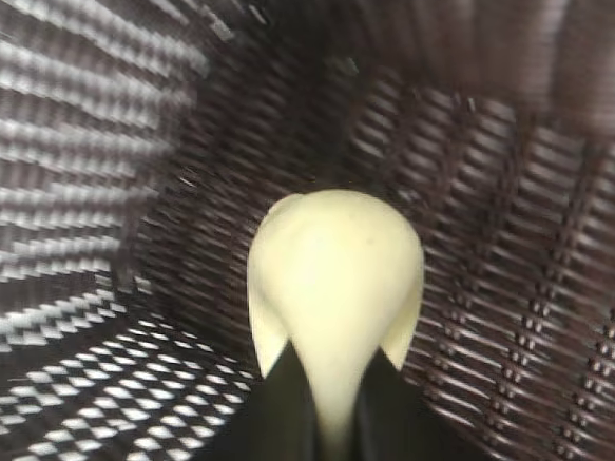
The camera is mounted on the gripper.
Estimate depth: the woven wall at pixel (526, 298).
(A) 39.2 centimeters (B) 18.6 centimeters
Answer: B
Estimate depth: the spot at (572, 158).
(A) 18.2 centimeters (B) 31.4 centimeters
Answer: A
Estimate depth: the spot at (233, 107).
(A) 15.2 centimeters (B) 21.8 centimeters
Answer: B
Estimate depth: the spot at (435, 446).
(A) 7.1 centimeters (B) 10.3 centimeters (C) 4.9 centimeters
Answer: A
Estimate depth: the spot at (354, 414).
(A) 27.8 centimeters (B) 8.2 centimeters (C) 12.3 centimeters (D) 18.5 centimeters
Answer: B
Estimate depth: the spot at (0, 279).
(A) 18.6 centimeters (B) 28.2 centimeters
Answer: A
